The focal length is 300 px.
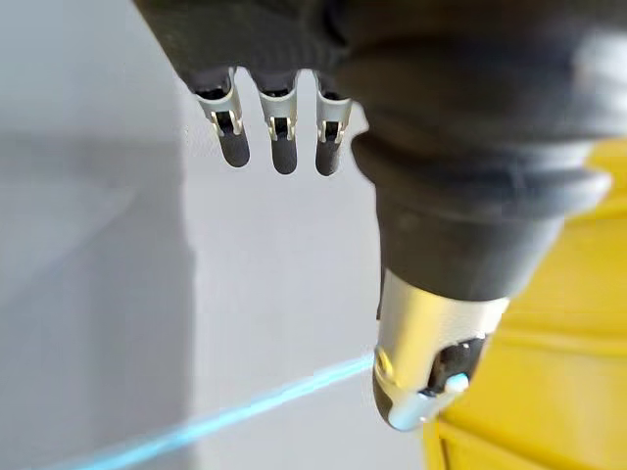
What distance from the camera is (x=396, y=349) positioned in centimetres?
10.8

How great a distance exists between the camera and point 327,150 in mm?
171

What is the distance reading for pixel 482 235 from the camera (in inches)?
2.65

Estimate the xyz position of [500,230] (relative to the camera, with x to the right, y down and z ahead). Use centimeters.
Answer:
(3.9, -0.3, 6.5)

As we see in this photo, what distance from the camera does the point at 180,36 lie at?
0.10m

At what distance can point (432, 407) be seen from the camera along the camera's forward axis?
12.5 centimetres

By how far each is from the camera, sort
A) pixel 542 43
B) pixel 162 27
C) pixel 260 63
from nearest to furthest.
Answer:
1. pixel 542 43
2. pixel 260 63
3. pixel 162 27

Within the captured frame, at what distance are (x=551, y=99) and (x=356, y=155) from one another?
0.04 metres

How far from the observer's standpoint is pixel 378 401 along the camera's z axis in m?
0.14

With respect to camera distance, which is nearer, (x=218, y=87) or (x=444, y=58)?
(x=444, y=58)

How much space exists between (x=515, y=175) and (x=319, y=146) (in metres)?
0.13

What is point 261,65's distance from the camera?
0.239ft

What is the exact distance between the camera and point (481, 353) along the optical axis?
107 millimetres

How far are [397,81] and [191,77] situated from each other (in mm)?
84

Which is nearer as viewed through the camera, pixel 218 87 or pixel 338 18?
pixel 338 18

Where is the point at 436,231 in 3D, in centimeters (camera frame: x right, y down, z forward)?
(2.8, -0.3, 7.1)

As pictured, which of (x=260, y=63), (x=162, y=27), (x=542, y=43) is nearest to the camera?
(x=542, y=43)

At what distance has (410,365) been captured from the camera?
110 mm

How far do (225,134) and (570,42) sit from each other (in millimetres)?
141

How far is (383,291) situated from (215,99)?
107 mm

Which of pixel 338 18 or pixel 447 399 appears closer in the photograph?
pixel 338 18

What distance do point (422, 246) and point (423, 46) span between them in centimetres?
4.3

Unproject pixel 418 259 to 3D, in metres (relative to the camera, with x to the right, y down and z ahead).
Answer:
(0.026, 0.004, 0.078)
